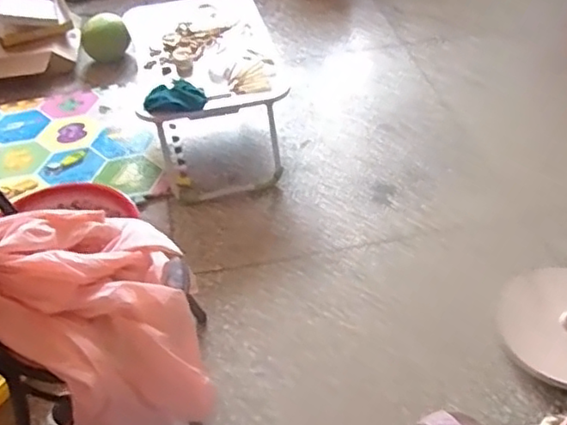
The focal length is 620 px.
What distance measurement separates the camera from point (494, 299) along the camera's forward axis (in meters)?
1.253

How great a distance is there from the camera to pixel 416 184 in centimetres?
159.0

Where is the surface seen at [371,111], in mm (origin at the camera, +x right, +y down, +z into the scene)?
(259, -297, 1835)

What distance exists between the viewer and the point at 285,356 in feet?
4.106

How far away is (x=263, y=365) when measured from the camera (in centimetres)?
123.9

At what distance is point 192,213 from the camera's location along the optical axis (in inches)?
61.98

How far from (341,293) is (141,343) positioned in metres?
0.564

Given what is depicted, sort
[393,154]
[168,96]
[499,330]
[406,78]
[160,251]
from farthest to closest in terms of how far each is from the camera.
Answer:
[406,78], [393,154], [168,96], [499,330], [160,251]

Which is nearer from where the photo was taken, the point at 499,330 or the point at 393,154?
the point at 499,330

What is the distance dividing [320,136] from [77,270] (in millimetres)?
971

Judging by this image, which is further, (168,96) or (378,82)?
(378,82)

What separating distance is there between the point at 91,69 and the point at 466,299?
1.437 metres

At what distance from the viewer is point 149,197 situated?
5.246 ft

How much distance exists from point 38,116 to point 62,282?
3.724ft

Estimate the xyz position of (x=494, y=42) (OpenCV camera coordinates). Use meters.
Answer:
(0.665, -0.534, 1.974)

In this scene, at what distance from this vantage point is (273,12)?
7.347ft

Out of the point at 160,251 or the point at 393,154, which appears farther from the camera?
the point at 393,154

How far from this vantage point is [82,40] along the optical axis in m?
2.113

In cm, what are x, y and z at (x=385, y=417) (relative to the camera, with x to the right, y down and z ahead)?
(19.2, 38.6, 115.0)

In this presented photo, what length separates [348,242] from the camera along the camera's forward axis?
147.5 centimetres

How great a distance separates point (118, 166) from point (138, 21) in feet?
1.404

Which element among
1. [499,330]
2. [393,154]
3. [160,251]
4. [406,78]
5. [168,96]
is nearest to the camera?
[160,251]

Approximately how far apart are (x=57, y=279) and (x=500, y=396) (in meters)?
0.801
